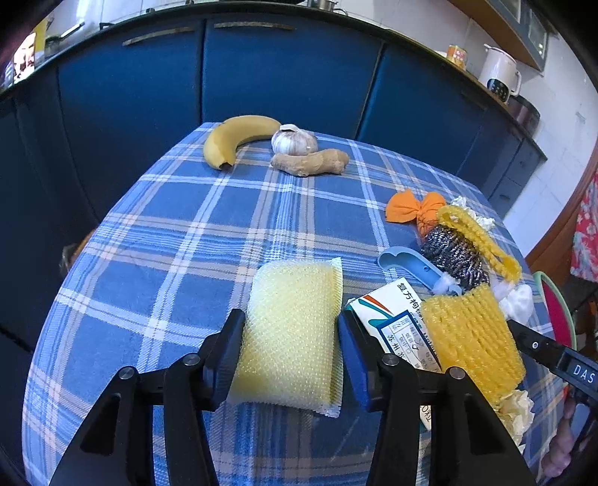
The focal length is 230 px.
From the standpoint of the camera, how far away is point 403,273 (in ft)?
0.557

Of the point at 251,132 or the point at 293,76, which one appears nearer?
the point at 251,132

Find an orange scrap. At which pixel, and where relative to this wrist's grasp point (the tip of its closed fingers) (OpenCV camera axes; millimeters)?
[415,209], offset (122, -81, 74)

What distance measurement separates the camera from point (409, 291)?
135 millimetres

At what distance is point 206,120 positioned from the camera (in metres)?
0.418

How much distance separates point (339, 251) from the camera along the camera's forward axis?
0.174 m

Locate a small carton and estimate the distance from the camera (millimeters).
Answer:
(392, 325), 117 millimeters

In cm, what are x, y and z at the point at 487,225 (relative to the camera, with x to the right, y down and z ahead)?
(20.0, -3.1, 17.5)

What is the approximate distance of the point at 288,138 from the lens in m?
0.238

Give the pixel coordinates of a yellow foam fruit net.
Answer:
(471, 337)

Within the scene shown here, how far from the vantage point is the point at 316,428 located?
0.093m

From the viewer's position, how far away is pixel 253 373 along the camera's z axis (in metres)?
0.092

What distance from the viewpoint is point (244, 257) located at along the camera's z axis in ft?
0.516

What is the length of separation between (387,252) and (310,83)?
0.437 m

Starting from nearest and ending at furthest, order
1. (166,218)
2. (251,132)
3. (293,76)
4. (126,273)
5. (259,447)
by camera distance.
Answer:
(259,447), (126,273), (166,218), (251,132), (293,76)

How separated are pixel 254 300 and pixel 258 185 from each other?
13.2 cm

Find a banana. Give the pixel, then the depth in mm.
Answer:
(236, 138), 241 mm

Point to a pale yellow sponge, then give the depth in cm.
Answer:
(295, 329), 10.6 cm

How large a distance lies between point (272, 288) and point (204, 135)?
0.280 m

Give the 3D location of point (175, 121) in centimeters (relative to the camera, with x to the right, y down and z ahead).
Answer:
(-25.8, -29.3, 39.3)

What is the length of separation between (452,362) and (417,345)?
25 mm

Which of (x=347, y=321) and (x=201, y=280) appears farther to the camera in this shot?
(x=201, y=280)
